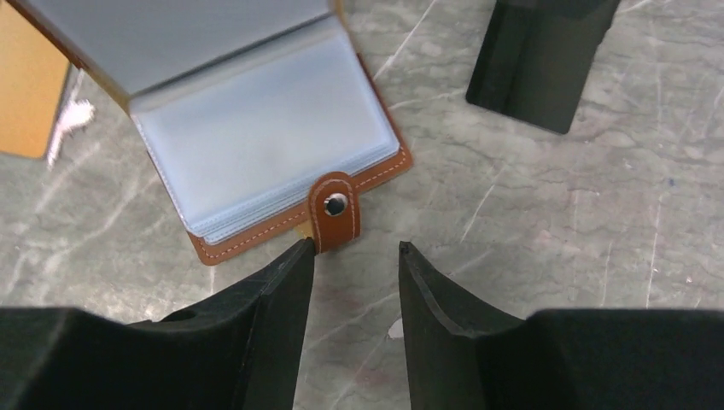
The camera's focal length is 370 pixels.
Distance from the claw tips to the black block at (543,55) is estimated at 13.1 centimetres.
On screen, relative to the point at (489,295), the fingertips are higher.
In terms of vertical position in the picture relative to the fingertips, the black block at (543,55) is further up.
